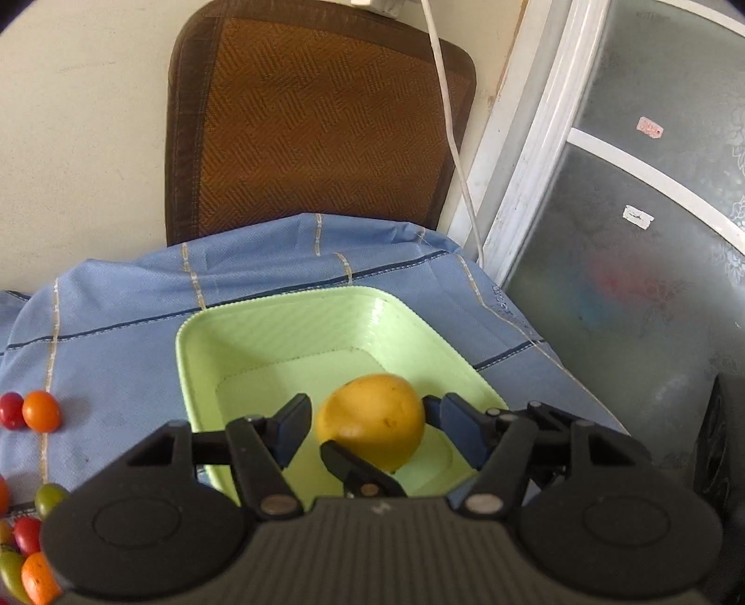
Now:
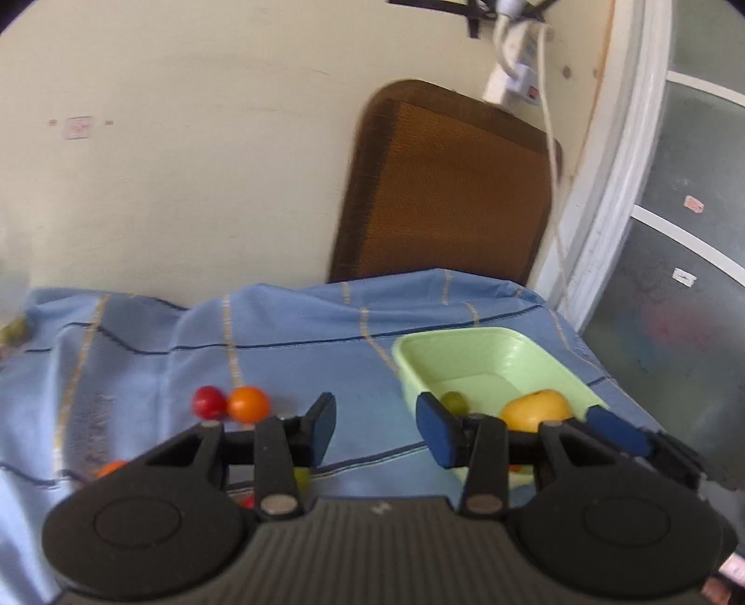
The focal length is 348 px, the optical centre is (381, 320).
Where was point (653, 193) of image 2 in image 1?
[596, 113]
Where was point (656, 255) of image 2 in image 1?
[601, 189]
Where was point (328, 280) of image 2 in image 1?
[168, 243]
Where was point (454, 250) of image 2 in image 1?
[325, 189]
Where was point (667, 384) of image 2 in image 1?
[617, 348]
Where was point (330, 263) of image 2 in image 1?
[166, 223]
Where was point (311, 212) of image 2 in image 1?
[137, 167]
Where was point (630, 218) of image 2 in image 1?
[565, 143]
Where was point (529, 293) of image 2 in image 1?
[435, 237]
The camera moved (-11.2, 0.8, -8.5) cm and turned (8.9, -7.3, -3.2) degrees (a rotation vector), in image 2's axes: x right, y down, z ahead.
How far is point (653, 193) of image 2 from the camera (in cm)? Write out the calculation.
Same point in image 1: (596, 113)
Lens distortion: too large to triangulate
Estimated depth ≈ 40.6 cm
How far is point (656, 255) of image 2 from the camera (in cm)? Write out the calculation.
Same point in image 1: (601, 189)
Lens distortion: too large to triangulate
Estimated depth ≈ 41.8 cm
